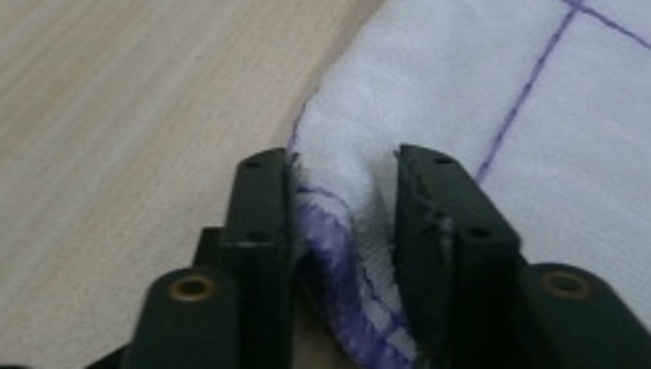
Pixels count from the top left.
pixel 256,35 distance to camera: 13.0 centimeters.
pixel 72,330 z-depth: 10.3 centimeters.
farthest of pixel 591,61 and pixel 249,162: Pixel 591,61.
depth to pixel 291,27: 13.2 centimeters.
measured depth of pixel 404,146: 9.8 centimeters.
